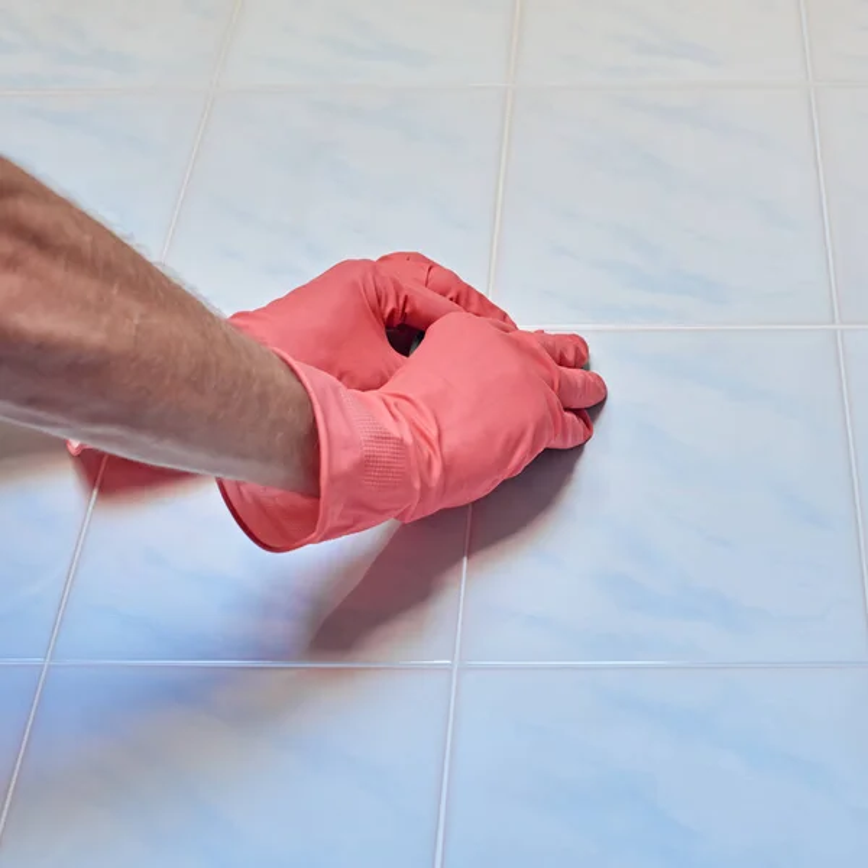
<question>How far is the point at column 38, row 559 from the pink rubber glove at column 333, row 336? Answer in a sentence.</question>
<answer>distance from the point at column 38, row 559 to the pink rubber glove at column 333, row 336 is roughly 23.2 centimeters</answer>
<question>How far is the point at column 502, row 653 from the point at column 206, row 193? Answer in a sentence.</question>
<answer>distance from the point at column 502, row 653 to the point at column 206, row 193 is roughly 40.7 centimeters</answer>
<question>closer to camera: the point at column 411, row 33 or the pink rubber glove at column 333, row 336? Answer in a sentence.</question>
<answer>Of the point at column 411, row 33 and the pink rubber glove at column 333, row 336, the shallower in depth is the pink rubber glove at column 333, row 336.</answer>
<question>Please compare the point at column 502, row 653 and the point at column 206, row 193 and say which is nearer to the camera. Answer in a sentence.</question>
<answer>When the point at column 502, row 653 and the point at column 206, row 193 are compared by distance to the camera, the closer is the point at column 502, row 653.</answer>
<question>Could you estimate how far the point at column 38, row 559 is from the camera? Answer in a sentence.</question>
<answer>The depth of the point at column 38, row 559 is 108.2 centimeters.</answer>
